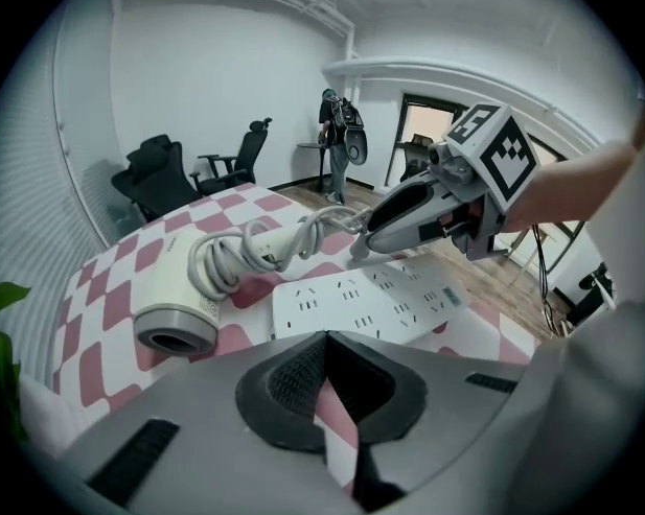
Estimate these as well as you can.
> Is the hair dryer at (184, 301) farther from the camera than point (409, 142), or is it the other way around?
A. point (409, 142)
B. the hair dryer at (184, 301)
A
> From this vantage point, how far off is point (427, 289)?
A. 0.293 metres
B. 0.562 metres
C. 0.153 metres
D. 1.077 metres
C
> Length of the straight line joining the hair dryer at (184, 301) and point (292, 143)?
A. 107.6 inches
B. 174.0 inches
A
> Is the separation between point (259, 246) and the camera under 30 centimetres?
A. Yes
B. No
A
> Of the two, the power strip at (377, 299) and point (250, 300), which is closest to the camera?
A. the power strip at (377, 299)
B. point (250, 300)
A
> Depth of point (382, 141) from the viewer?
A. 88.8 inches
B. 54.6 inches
A
